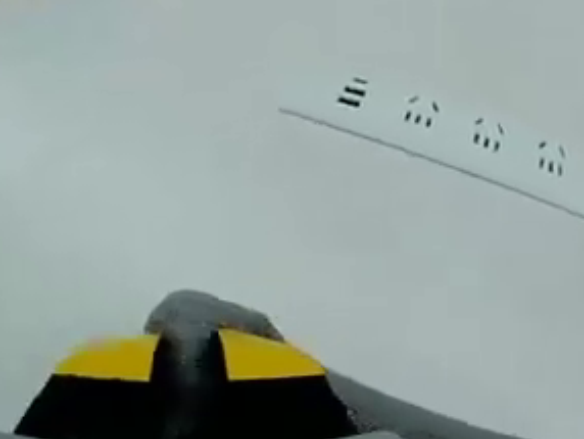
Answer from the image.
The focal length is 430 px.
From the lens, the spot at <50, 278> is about eight inches away.
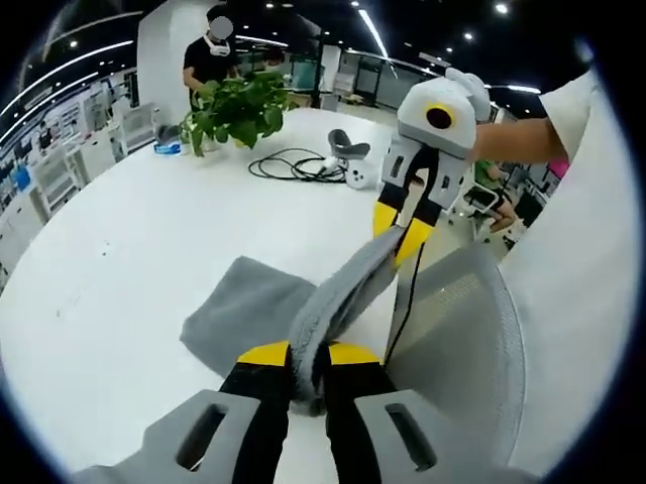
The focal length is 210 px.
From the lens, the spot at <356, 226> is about nineteen inches away.
